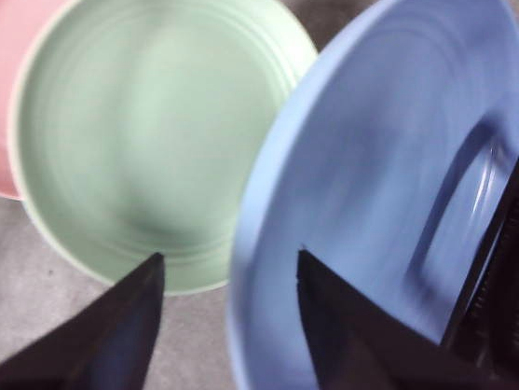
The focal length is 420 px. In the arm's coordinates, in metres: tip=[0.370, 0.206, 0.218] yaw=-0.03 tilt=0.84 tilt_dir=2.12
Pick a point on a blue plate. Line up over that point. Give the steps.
Blue plate: at (387, 157)
Where the gripper would land: (258, 268)
Error right in the picture ≈ 0.032 m
Error up in the picture ≈ 0.054 m
Picture right, in the arm's axes = (cos(yaw), sin(yaw)) = (cos(-0.03), sin(-0.03)) = (1.000, -0.030)
Picture up, in the arm's axes = (-sin(yaw), cos(yaw)) = (0.030, 1.000)
Move = error right × picture right + error up × picture up = 0.032 × (1.000, -0.030) + 0.054 × (0.030, 1.000) = (0.034, 0.053) m
Target = tip + move = (0.370, 0.206) + (0.034, 0.053) = (0.404, 0.259) m
Length of the move = √(0.034² + 0.053²) = 0.063 m
Lined up before moving (within 0.02 m)? 0.063 ≥ 0.02, so no
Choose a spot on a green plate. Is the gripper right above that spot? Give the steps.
Green plate: at (153, 89)
Where the gripper would land: (258, 268)
Error right in the picture ≈ -0.105 m
Error up in the picture ≈ 0.119 m
Picture right, in the arm's axes = (cos(yaw), sin(yaw)) = (cos(-0.03), sin(-0.03)) = (1.000, -0.030)
Picture up, in the arm's axes = (-sin(yaw), cos(yaw)) = (0.030, 1.000)
Move = error right × picture right + error up × picture up = -0.105 × (1.000, -0.030) + 0.119 × (0.030, 1.000) = (-0.101, 0.122) m
Target = tip + move = (0.370, 0.206) + (-0.101, 0.122) = (0.269, 0.328) m
Length of the move = √((-0.101)² + 0.122²) = 0.158 m
Lined up (within 0.02 m)? 0.158 ≥ 0.02, so no
